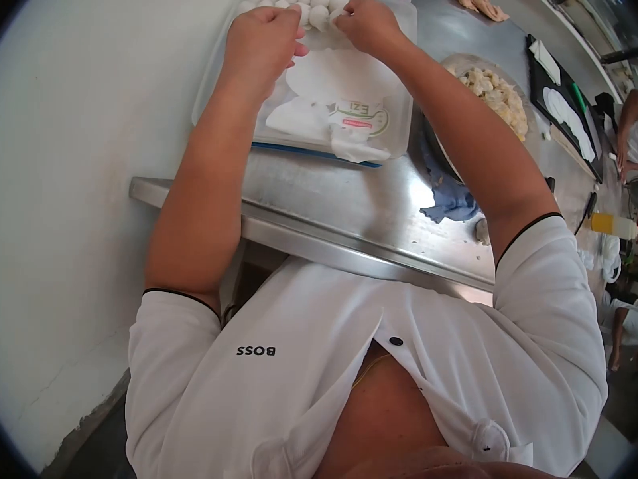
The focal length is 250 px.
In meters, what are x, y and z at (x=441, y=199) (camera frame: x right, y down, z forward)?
(0.241, -0.077, 0.437)

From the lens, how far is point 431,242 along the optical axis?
0.459 metres

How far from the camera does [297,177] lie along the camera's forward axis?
0.418 metres

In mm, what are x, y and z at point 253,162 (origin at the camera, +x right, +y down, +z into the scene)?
(-116, -135, 406)

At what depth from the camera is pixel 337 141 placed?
284 mm

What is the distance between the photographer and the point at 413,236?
1.503 ft

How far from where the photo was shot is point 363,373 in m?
0.167

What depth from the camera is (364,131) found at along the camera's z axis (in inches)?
12.54

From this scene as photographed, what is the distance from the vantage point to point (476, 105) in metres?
0.187

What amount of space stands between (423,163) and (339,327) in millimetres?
366

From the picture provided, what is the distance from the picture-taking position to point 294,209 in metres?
0.434

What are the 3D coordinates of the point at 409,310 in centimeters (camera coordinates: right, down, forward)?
(8.4, 6.7, 21.1)

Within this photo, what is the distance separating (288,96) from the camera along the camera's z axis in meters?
0.307
